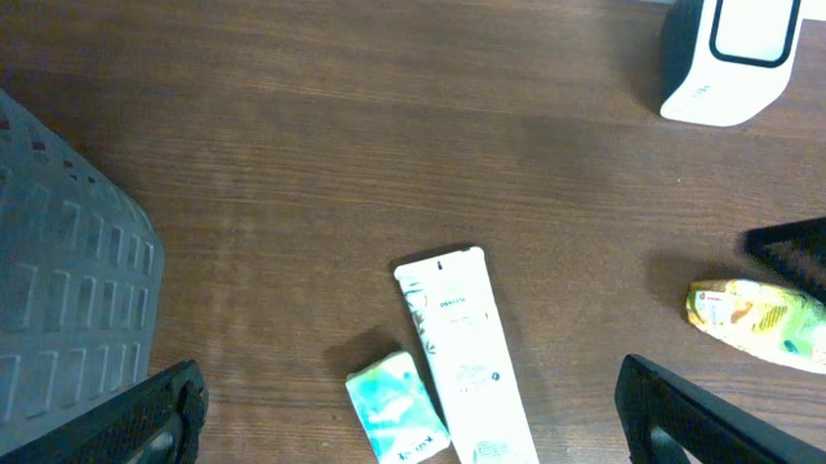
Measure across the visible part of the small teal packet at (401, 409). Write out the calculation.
Actual size ≈ 5.3 cm
Endpoints: (363, 428), (429, 396)
Size in the image = √((429 - 363)² + (428 - 396)²) = 73 px
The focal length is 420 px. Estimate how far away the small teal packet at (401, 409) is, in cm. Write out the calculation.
Distance from the camera = focal length × actual size / size in the image = 420 × 5.3 / 73 = 30.5 cm
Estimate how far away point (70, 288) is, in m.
0.20
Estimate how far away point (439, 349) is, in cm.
32.1
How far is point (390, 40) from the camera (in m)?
0.41
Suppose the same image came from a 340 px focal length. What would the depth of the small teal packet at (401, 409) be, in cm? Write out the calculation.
Distance from the camera = focal length × actual size / size in the image = 340 × 5.3 / 73 = 24.7 cm
